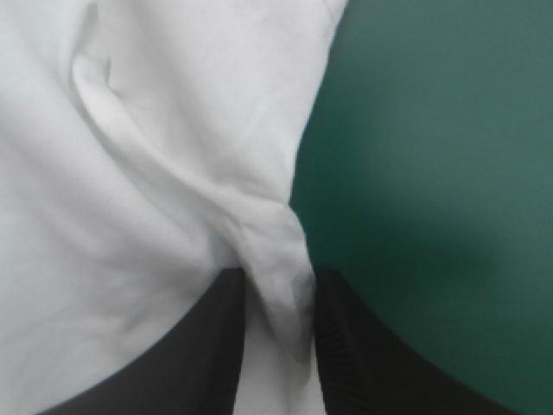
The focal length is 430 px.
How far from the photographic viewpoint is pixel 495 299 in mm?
113

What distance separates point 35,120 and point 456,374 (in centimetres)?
12.6

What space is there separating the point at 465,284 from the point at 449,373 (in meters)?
0.027

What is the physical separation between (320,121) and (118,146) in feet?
0.165

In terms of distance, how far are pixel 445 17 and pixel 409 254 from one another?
59mm

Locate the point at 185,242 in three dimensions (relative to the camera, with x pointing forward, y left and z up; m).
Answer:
(0.112, 0.024, -0.014)

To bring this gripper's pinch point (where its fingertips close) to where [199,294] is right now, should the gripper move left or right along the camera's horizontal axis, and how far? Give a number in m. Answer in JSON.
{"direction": "left", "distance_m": 0.022}

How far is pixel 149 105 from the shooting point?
0.105 metres

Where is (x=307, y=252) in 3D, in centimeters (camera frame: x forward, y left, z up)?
(11.3, -0.8, -1.7)

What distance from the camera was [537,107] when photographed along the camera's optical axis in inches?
4.04

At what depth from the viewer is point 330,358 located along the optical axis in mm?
98

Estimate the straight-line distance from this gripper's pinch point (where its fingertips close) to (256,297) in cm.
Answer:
0.9

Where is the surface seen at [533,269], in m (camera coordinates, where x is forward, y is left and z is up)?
(0.110, -0.066, -0.021)

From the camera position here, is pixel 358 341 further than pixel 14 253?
No

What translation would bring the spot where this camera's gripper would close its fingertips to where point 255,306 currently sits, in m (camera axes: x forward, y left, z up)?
(-0.005, 0.007, 0.000)

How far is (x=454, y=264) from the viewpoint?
0.113 m

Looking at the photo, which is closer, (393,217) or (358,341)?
(358,341)

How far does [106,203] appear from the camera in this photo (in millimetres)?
107

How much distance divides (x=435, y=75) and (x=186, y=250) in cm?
7.6

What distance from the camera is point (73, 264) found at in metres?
0.116

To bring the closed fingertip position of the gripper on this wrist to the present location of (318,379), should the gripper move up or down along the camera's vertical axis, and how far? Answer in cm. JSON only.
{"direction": "down", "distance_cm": 2.2}

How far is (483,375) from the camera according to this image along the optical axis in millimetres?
118

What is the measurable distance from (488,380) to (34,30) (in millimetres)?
146

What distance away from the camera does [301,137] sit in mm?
108
